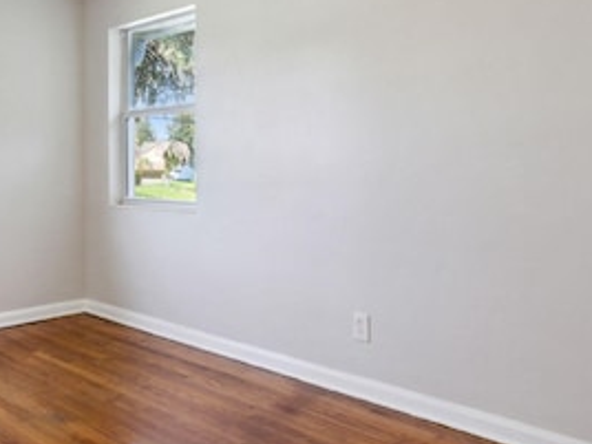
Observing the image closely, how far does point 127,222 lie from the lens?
4.40 metres

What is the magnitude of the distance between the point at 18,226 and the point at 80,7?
173cm

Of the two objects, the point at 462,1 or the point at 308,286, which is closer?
the point at 462,1

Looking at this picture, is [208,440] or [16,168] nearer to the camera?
[208,440]

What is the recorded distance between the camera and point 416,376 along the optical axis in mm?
3140

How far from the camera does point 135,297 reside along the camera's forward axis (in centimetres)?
439

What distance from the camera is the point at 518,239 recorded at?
2.82m

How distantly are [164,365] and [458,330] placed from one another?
5.18 ft

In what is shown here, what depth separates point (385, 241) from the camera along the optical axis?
124 inches

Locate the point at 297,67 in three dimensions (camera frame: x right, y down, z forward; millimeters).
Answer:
(-11, -828, 3399)

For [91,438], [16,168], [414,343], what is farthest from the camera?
[16,168]

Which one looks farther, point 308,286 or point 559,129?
point 308,286

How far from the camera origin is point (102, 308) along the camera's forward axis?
4631mm

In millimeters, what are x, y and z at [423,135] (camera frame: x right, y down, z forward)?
(542, -398, 3010)

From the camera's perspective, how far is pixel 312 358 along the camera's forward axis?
3479 mm

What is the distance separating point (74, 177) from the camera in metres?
4.63

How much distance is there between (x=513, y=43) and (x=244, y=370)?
2123mm

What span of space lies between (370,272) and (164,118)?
184 centimetres

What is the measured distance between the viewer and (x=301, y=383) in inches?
136

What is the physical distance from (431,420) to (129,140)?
8.87 ft

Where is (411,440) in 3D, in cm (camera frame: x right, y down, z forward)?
(44, 88, 287)

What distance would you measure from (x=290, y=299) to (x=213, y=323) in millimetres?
652

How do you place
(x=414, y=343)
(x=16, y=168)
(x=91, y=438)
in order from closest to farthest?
1. (x=91, y=438)
2. (x=414, y=343)
3. (x=16, y=168)
